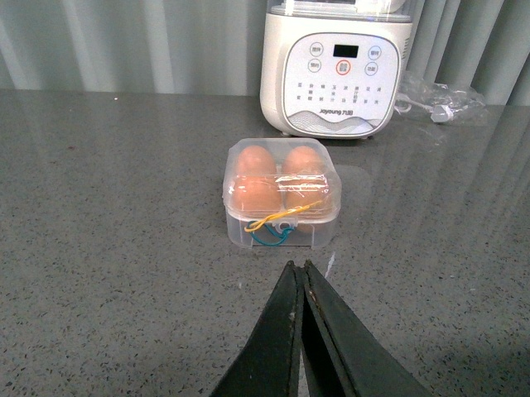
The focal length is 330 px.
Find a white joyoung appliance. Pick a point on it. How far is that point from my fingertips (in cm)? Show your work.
Where the fingertips would meet: pixel (293, 273), depth ≈ 10.2 cm
White joyoung appliance: pixel (335, 54), depth ≈ 41.4 cm
Forward = object depth - fingertip depth = 41.4 - 10.2 = 31.2 cm
Right of the fingertips ≈ 8.1 cm
Down from the fingertips ≈ -21.0 cm
Total distance = √(forward² + right² + down²) = √(31.2² + 8.1² + (-21.0)²) = 38.5 cm
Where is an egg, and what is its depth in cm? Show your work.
Position in the image: (254, 160)
Edge pixels: (237, 160), (274, 160)
Size in the image = 274 - 237 = 37 px
True size ≈ 3.5 cm
Distance from the camera = focal length × true size / size in the image = 330 × 3.5 / 37 = 31.2 cm
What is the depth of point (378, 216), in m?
0.344
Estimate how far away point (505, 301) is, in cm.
25.1
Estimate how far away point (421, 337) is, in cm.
22.2
